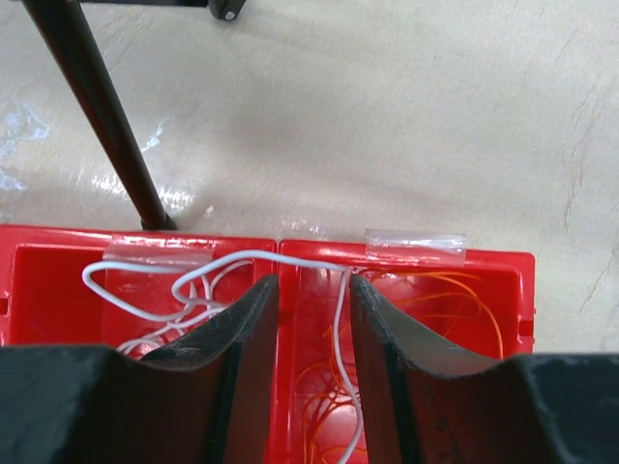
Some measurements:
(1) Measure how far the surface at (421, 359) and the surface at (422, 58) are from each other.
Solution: Best guess: 241 millimeters.
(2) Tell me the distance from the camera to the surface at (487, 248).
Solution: The camera is 255 millimeters from the surface at (487, 248).
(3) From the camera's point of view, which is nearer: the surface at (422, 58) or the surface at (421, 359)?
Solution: Should be the surface at (421, 359).
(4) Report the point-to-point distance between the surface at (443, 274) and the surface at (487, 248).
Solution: Somewhere around 88 millimeters.
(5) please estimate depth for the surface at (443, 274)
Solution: The camera is 186 millimeters from the surface at (443, 274).
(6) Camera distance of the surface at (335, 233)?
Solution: It's 249 millimeters away.
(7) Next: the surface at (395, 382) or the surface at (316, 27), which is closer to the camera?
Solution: It looks like the surface at (395, 382) is nearer.
